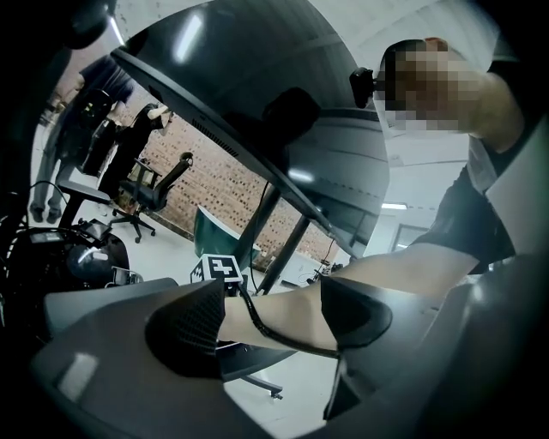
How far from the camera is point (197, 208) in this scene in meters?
1.74

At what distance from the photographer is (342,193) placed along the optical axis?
38.8 centimetres

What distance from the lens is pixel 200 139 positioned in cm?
198.8

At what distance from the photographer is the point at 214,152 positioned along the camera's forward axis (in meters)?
2.12

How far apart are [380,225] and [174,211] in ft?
16.04

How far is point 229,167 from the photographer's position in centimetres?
227.8

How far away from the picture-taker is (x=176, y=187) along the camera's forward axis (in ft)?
6.35

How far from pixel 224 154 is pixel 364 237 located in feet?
8.20

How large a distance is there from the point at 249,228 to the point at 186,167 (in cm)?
152.1

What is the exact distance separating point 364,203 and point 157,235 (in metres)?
2.38

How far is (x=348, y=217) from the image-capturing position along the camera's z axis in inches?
18.02

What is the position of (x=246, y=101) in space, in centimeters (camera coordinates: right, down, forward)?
(-4.5, -18.5, 16.3)

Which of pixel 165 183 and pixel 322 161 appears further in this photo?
pixel 165 183

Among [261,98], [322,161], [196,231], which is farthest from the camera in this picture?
[196,231]

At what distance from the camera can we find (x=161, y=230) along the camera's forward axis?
172.2 centimetres

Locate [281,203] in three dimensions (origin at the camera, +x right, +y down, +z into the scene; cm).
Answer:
(14.5, -30.4, 279.7)

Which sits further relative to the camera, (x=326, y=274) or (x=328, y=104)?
(x=326, y=274)
